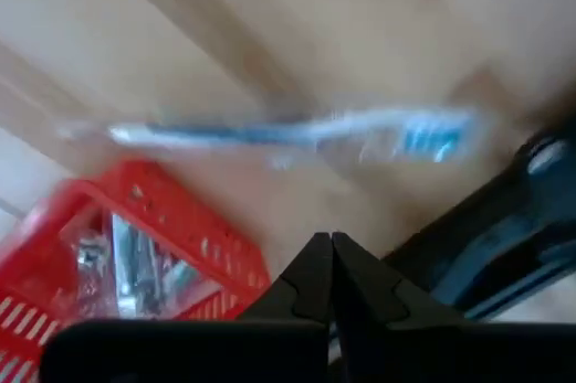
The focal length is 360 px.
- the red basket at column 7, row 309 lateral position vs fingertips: 16.1 cm to the left
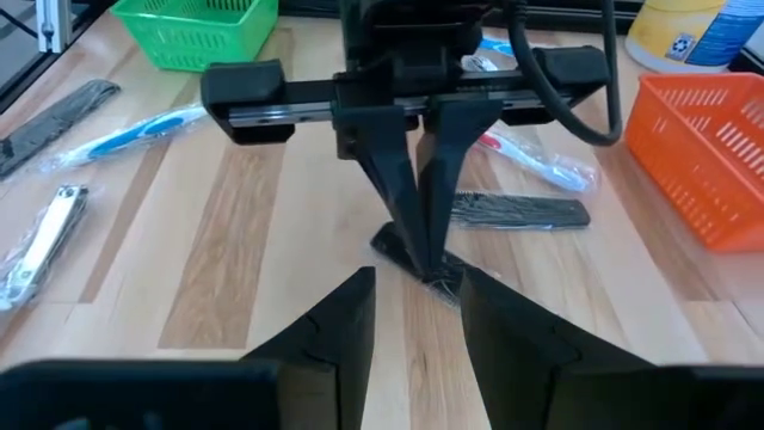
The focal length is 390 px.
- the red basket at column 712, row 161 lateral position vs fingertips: 20.9 cm to the right
